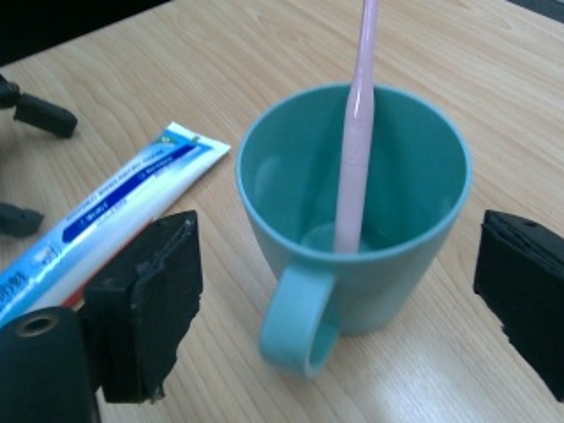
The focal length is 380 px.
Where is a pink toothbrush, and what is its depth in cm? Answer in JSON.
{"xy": [358, 124], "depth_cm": 16.0}
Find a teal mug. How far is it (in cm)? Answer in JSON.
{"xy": [409, 192], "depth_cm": 19.0}
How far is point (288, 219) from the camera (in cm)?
21.1
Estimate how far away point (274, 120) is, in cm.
16.4
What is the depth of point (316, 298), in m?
0.119
